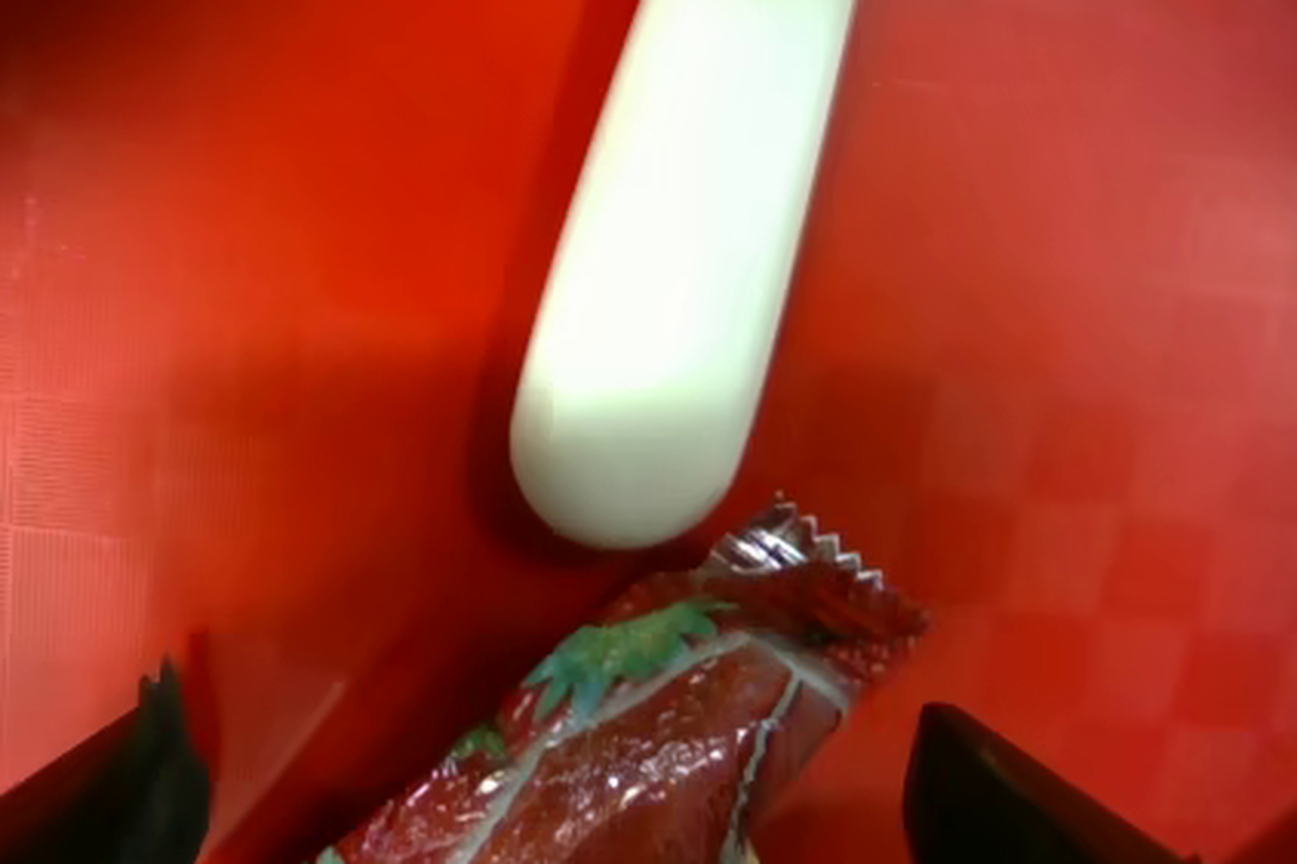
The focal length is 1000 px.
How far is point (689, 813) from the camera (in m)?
0.090
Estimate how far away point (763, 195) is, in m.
0.086
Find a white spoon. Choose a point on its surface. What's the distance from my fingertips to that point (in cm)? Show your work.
Where the fingertips would meet: at (545, 754), depth ≈ 9.5 cm
White spoon: at (693, 189), depth ≈ 8.5 cm
Ahead = object depth - fingertip depth = 8.5 - 9.5 = -1.0 cm
Right of the fingertips ≈ 1.3 cm
Down from the fingertips ≈ -5.2 cm
Total distance = √(ahead² + right² + down²) = √((-1.0)² + 1.3² + (-5.2)²) = 5.5 cm
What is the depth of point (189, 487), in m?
0.093
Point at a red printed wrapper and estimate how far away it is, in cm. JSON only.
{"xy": [631, 724], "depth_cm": 9.0}
